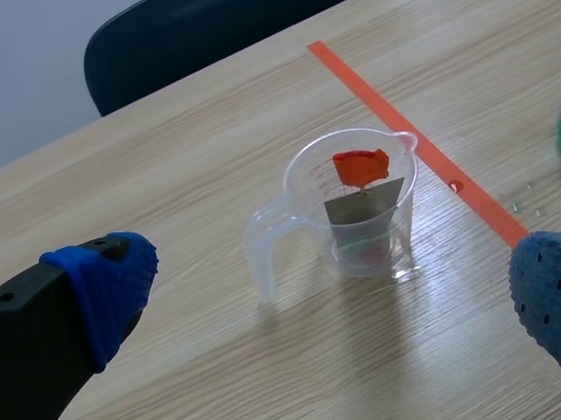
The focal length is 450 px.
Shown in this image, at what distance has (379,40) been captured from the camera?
1.808 ft

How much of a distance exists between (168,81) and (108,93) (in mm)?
80

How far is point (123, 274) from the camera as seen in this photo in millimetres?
99

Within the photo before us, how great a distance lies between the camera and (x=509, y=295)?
1.016 ft

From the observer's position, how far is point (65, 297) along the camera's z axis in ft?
0.28

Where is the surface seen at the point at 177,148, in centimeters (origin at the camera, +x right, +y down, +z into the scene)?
(-11.7, -7.0, 52.2)

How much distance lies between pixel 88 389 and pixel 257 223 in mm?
197

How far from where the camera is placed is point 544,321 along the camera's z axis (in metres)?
0.09

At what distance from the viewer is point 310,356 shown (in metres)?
0.32

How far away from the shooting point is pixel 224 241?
1.359 feet

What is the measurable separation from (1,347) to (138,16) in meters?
0.63

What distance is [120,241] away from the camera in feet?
0.33

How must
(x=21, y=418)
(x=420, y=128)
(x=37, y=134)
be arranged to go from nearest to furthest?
(x=21, y=418) < (x=420, y=128) < (x=37, y=134)

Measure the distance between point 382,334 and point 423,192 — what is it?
13.6cm

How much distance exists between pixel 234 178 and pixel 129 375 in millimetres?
212

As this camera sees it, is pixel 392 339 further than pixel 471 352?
Yes

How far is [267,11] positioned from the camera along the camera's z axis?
0.65 meters

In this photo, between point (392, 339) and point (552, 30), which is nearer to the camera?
point (392, 339)

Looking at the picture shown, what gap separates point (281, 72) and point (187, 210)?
8.81 inches

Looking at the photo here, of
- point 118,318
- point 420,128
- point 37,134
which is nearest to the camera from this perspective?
point 118,318

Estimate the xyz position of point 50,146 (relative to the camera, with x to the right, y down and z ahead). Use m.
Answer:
(-0.299, -0.083, 0.598)

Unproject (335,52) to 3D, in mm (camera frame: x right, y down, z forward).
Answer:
(68, -193, 558)

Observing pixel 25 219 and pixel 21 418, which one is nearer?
pixel 21 418
